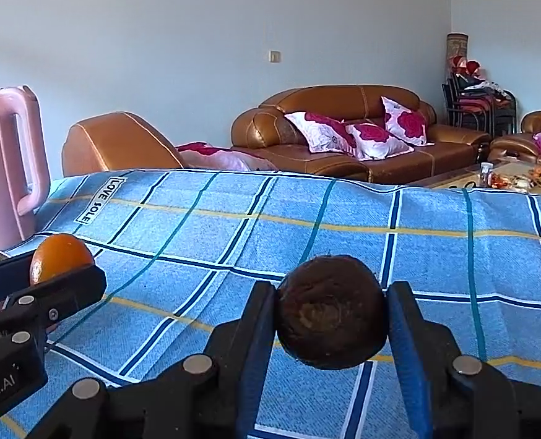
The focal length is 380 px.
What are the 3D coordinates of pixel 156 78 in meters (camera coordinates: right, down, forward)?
(-0.778, -0.904, 2.311)

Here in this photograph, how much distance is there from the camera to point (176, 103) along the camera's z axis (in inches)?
95.91

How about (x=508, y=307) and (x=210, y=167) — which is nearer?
(x=508, y=307)

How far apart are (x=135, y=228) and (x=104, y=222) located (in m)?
0.05

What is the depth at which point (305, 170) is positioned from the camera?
2.02m

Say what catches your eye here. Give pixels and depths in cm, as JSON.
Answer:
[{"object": "orange", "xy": [61, 256], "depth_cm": 16.1}, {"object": "cloth", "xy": [448, 238], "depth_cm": 33.8}, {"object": "dark brown round fruit", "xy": [332, 312], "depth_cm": 11.0}]

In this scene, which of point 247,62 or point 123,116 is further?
point 247,62

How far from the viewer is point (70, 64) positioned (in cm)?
197.6

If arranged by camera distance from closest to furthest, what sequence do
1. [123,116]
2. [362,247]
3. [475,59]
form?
[362,247], [123,116], [475,59]

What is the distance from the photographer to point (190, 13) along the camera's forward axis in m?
2.29

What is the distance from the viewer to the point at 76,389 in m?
0.07

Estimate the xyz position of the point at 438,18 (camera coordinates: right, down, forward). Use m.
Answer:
(1.874, -2.315, 3.616)

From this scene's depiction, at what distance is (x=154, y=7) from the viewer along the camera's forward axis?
2140mm

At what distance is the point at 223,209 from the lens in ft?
1.44

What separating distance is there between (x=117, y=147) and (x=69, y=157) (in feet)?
1.74

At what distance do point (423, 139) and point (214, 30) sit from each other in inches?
72.83

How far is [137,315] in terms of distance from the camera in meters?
0.30

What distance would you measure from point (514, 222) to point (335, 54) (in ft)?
10.04
